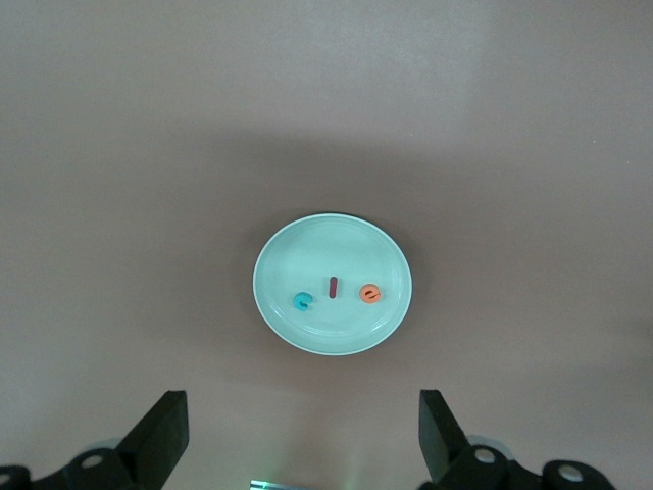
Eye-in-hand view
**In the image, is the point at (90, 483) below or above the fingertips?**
below

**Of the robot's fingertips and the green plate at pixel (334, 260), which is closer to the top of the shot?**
the green plate at pixel (334, 260)

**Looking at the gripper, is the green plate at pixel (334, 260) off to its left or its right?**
right

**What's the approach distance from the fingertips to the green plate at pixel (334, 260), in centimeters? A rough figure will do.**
34 centimeters

